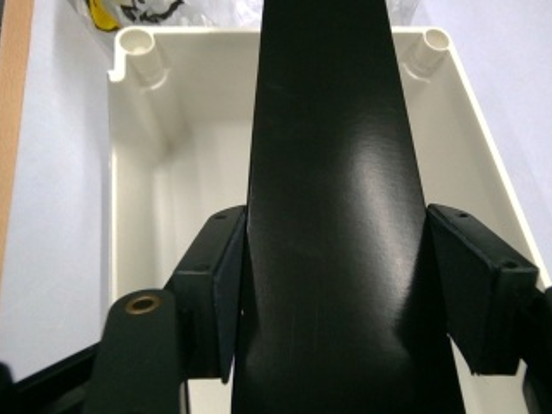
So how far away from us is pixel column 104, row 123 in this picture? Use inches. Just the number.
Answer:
10.4
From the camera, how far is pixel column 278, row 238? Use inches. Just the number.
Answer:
3.6
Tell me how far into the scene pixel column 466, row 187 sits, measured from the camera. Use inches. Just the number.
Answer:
8.5
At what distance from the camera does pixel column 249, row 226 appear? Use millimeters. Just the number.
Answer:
93
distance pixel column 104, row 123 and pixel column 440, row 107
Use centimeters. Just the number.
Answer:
22.4
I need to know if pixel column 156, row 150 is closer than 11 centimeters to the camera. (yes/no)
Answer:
no
